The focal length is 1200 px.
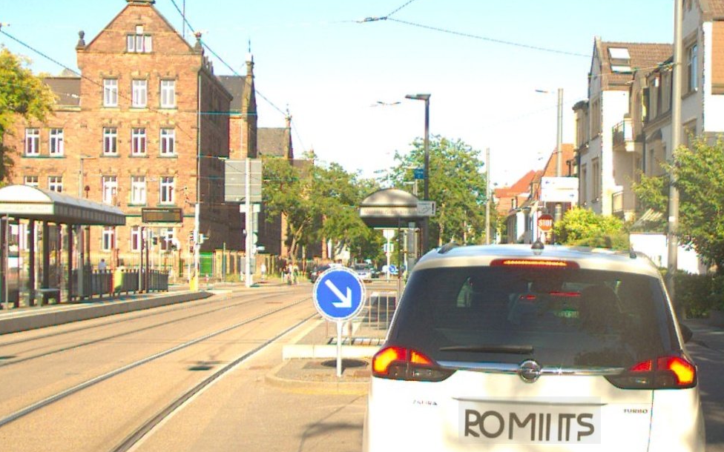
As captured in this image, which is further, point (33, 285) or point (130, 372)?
point (33, 285)

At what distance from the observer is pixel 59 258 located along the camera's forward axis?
38.7m

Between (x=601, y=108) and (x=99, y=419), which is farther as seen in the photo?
(x=601, y=108)

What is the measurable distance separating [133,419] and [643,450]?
7.47 metres

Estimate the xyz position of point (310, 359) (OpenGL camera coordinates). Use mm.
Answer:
(-739, -1853, -17489)

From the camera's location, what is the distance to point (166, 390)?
48.8 feet

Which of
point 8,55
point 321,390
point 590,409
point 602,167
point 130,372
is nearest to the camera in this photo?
point 590,409

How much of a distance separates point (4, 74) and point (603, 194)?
31.5m

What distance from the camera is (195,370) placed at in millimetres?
17627

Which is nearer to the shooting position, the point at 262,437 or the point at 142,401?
the point at 262,437

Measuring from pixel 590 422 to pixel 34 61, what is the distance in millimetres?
55424

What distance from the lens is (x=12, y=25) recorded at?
859 inches

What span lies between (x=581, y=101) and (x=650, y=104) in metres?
12.8

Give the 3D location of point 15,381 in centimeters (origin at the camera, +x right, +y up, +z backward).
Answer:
(-442, -192, -1586)

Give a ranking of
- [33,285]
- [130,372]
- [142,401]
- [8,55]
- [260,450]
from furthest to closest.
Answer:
[8,55], [33,285], [130,372], [142,401], [260,450]

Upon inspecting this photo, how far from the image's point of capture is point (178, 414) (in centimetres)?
1246

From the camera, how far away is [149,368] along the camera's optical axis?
18.1 meters

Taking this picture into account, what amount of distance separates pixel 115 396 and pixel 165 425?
2.96 m

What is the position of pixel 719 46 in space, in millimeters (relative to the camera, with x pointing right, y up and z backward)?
(14896, 7154, -48941)

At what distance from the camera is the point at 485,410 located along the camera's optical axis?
19.2 ft

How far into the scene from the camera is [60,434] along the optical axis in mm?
11017

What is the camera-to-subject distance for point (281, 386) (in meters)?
14.8

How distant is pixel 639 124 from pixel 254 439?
5755cm
